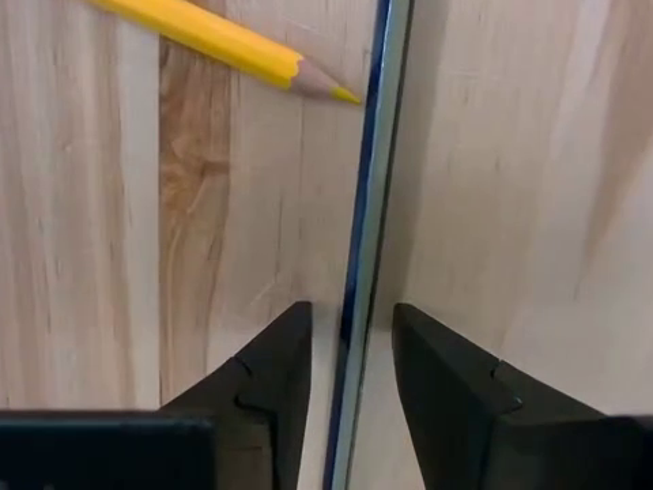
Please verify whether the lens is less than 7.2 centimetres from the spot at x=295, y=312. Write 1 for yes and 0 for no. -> 0
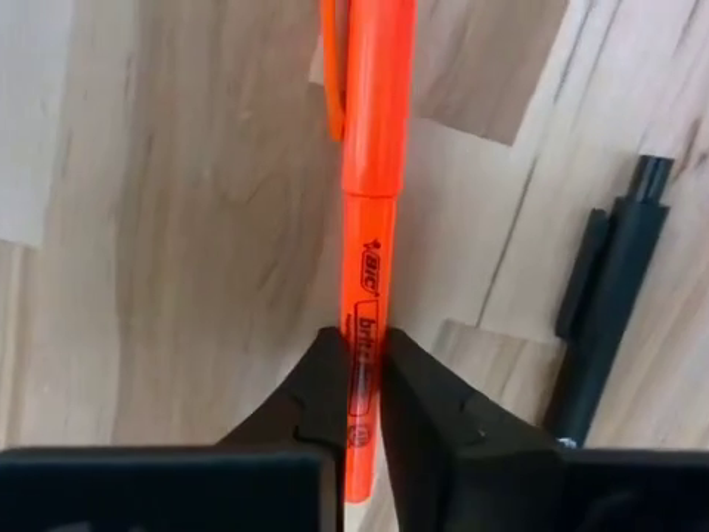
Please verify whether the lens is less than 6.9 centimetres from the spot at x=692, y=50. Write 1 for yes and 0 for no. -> 0
